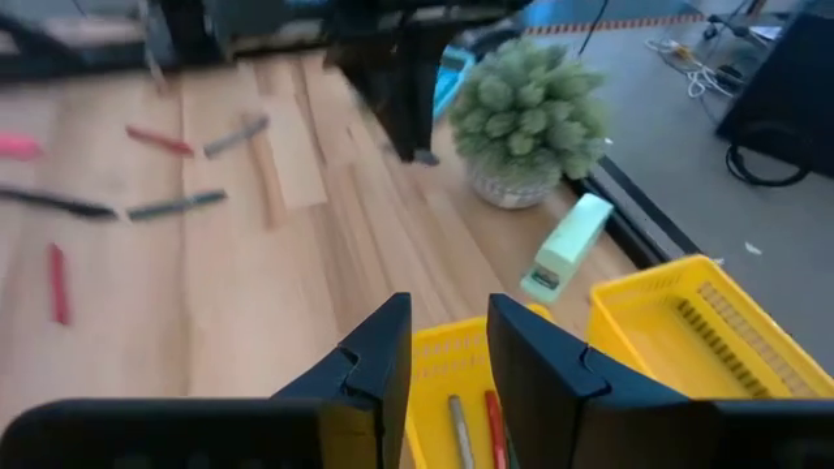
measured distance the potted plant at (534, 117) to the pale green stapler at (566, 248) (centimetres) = 10.6
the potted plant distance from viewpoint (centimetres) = 33.5
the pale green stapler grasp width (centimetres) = 3.2
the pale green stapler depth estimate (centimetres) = 33.3
